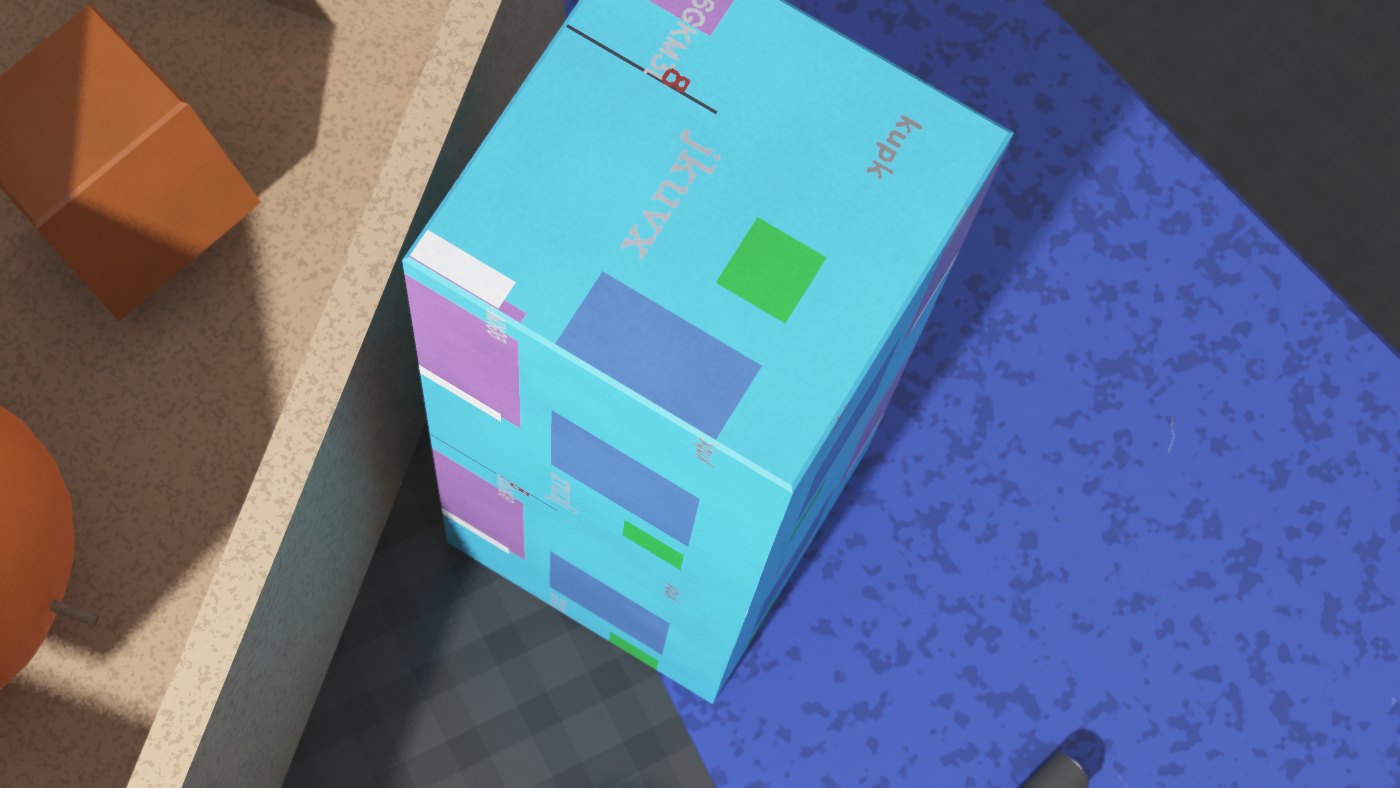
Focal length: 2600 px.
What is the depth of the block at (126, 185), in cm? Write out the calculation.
Physical size ≈ 5.8 cm
Edge pixels: (21, 59), (190, 261)
Size in pixels = √((190 − 21)² + (261 − 59)²) = 263 px
Distance = focal length × physical size ÷ size in pixels = 2600 × 5.8 ÷ 263 = 57.3 cm
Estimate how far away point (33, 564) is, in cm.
54.2
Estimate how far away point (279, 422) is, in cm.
48.8
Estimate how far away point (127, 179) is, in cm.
56.8
